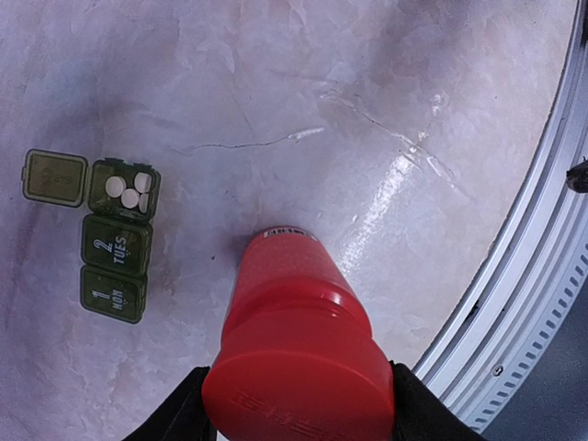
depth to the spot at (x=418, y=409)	6.6 centimeters
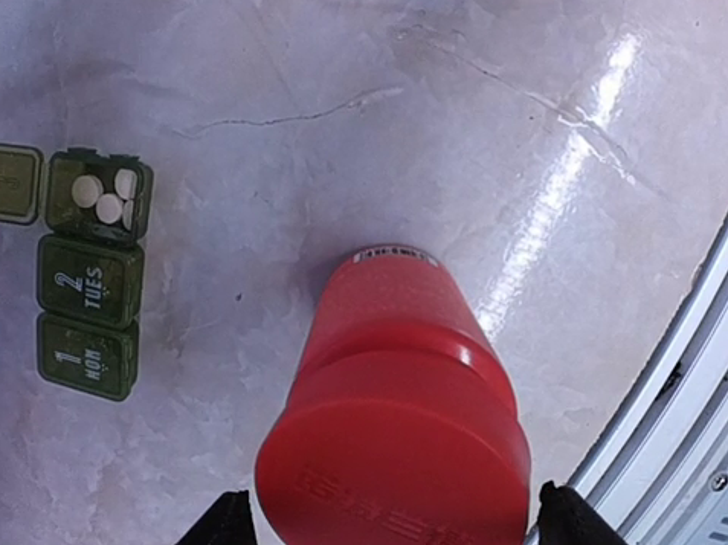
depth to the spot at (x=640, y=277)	19.5 centimeters
